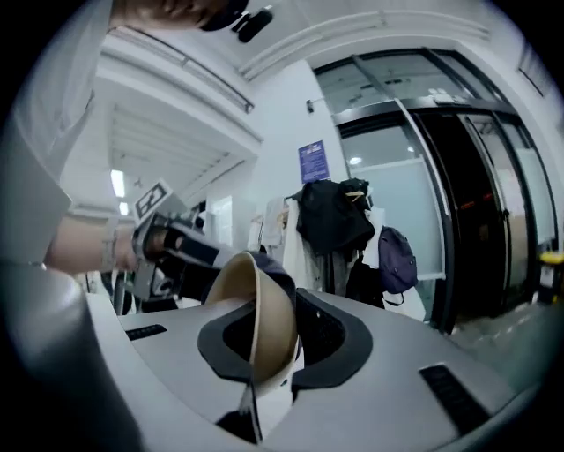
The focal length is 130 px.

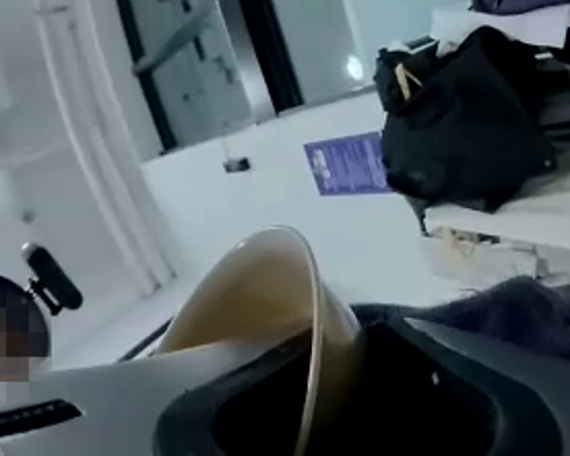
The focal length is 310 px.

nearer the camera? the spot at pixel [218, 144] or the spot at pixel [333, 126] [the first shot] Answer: spot at pixel [333, 126]
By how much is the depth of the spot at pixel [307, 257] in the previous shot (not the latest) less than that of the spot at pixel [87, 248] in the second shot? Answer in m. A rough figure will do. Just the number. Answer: 2.4
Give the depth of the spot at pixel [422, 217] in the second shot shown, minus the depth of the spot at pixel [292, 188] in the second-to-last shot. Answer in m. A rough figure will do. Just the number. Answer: -0.3
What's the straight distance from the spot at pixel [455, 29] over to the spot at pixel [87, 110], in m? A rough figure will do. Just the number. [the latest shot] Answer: 3.6
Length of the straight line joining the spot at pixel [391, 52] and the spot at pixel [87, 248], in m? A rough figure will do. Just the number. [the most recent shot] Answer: 3.6
